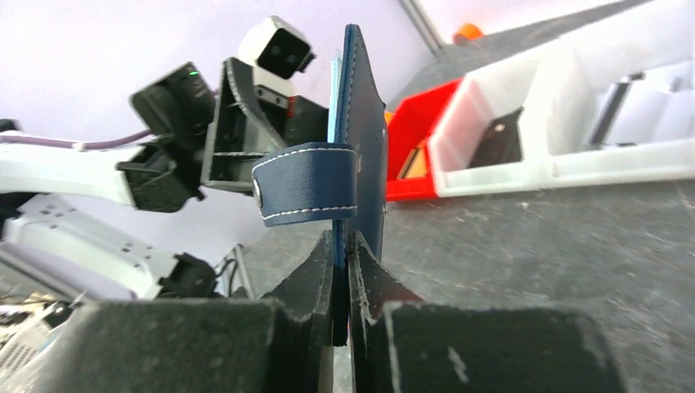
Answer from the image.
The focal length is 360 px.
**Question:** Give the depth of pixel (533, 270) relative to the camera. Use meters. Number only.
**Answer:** 0.312

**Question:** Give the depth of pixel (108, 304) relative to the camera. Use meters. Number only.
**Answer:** 0.035

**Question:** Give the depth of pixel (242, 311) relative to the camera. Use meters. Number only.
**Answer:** 0.034

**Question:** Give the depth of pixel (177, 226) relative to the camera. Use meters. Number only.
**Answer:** 0.809

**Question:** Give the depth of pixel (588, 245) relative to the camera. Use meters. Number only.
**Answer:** 0.294

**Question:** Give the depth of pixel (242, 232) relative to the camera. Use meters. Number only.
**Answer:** 0.871

